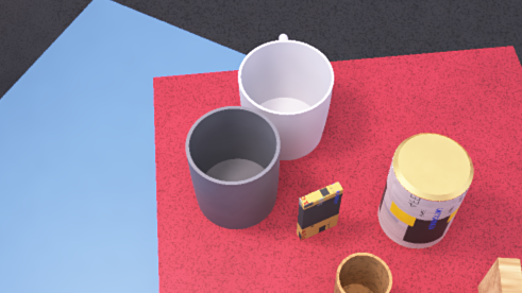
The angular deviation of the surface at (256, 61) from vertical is 1 degree.
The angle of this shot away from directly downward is 33 degrees.
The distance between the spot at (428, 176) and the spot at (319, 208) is 4.3 in.
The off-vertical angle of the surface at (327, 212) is 0 degrees.
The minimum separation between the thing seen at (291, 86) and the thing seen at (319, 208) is 3.0 in.
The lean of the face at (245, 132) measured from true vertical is 1 degree.
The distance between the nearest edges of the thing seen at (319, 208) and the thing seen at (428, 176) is 1.7 in.
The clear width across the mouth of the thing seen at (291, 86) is 3.7 in.
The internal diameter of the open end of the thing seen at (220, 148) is 3.3 in.
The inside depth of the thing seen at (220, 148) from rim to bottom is 3.5 in.
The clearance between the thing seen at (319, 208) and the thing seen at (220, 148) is 1.3 in.
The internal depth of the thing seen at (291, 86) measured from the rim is 3.6 in.
